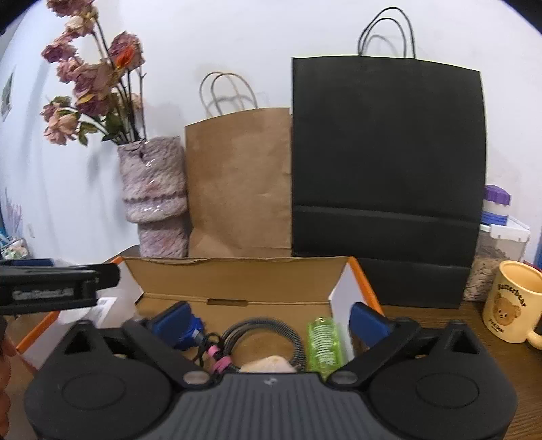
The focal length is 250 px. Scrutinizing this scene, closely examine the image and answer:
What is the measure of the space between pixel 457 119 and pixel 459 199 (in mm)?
98

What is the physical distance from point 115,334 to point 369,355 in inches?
3.41

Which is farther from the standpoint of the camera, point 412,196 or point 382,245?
point 382,245

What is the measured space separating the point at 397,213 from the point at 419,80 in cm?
17.1

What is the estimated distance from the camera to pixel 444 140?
0.23m

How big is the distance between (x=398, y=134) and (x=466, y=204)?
12.0 cm

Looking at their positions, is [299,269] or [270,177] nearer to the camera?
[299,269]

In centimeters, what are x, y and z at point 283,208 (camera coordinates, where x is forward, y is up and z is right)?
(37.2, 5.3, 1.6)

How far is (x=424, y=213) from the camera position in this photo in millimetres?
266

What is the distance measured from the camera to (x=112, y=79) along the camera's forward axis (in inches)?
10.70

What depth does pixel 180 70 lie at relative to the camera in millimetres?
403

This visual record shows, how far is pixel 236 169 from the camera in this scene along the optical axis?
0.38 metres

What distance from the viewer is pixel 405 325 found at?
0.08 m

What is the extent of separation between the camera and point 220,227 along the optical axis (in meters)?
0.42

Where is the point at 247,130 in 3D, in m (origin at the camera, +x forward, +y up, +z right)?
(0.359, 0.175, -0.038)

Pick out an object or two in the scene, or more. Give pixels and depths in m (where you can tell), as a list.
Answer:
- black paper bag [385,162]: 0.265 m
- pale cream rounded block [267,365]
- ribbed translucent green tube [322,342]: 0.225 m
- pink tie [222,364]
- yellow bear mug [511,301]

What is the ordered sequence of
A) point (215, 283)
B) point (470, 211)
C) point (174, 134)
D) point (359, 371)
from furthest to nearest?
point (174, 134), point (215, 283), point (470, 211), point (359, 371)

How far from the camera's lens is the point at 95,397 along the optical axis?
3.9 cm
